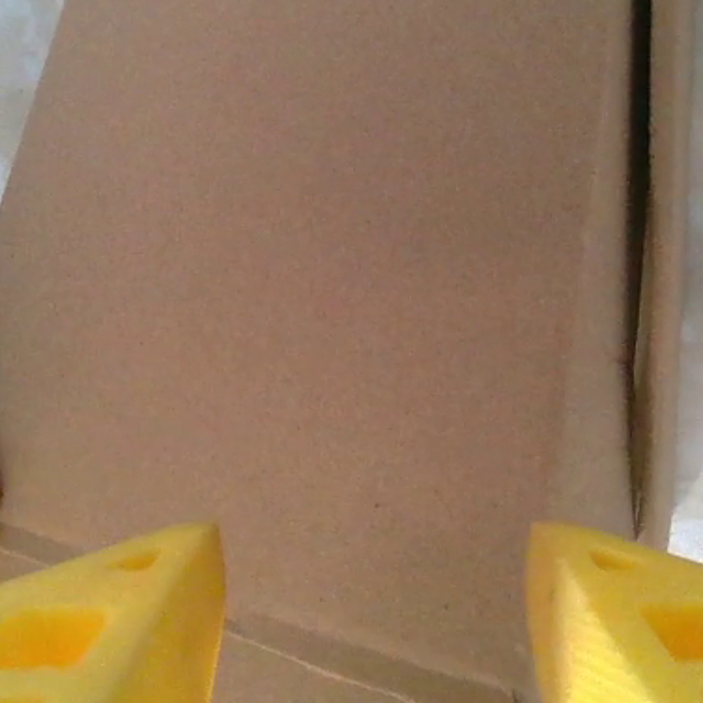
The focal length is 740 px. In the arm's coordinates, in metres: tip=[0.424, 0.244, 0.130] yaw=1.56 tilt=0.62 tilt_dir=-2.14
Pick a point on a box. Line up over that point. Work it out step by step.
Box: at (329, 286)
Where the gripper would land: (454, 491)
Offset right in the image ~ -0.028 m
Offset up in the image ~ 0.029 m
Image right, in the arm's axes = (cos(yaw), sin(yaw)) = (cos(1.56), sin(1.56)) = (0.011, 1.000)
Image up, in the arm's axes = (-sin(yaw), cos(yaw)) = (-1.000, 0.011)
Move = offset right * image right + offset up * image up = -0.028 * (0.011, 1.000) + 0.029 * (-1.000, 0.011) = (-0.029, -0.028) m
Goal = tip + move = (0.424, 0.244) + (-0.029, -0.028) = (0.395, 0.216) m
Length of the move = sqrt((-0.029)**2 + (-0.028)**2) = 0.040 m
Lined up before the move (within 0.02 m)? 0.040 >= 0.02, so no
